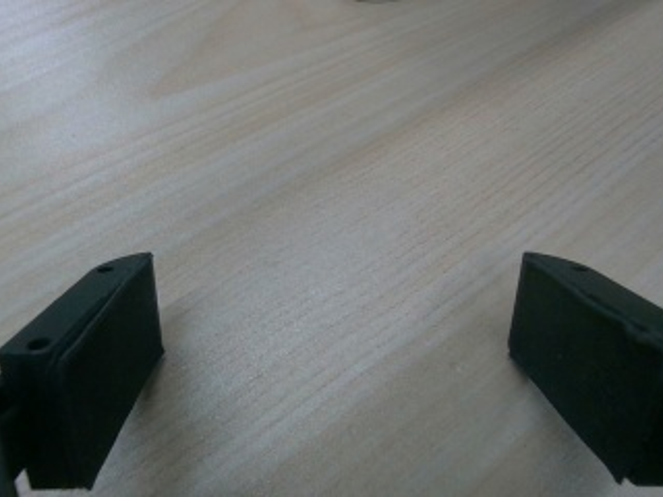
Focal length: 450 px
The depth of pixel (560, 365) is 8.1 centimeters.
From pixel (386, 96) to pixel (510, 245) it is 6.4 centimeters.
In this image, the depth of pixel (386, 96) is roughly 15.1 centimeters.
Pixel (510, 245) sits 12.7 centimeters from the camera.
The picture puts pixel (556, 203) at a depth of 13.5 centimeters.
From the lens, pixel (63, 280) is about 11.1 centimeters away.
